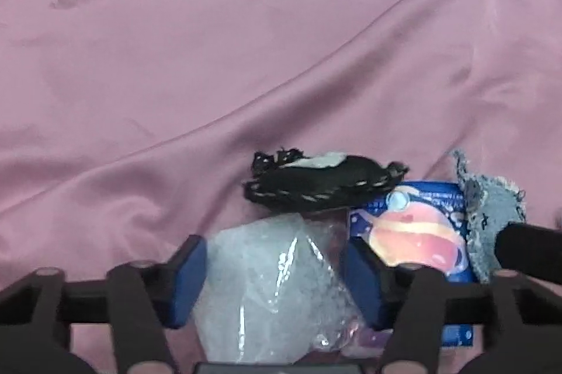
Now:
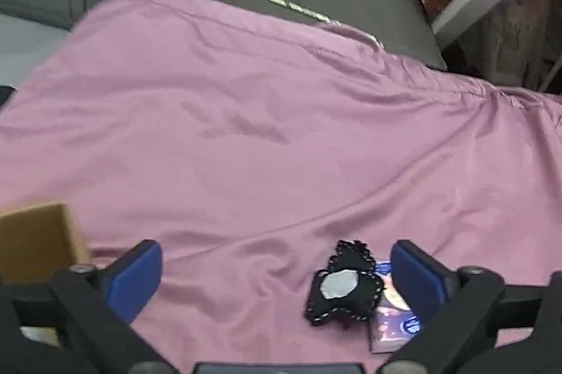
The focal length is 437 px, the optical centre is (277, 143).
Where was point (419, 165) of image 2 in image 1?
[408, 7]
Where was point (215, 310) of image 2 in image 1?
hidden
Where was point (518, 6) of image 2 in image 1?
out of view
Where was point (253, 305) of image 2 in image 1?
hidden
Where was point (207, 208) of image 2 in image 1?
[46, 122]
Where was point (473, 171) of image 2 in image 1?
[498, 15]
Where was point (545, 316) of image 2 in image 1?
on the gripper
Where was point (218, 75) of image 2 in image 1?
out of view
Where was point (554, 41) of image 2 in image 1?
out of view
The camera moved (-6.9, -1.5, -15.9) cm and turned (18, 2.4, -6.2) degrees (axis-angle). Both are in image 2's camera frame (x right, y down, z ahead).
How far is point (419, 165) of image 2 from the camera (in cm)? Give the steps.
Match in image 1: (408, 7)
Lens distortion: too large to triangulate
Depth by eye ~ 41.3 cm
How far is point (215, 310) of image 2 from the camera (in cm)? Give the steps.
Match in image 1: hidden, so can't triangulate
Depth by eye ~ 28.9 cm
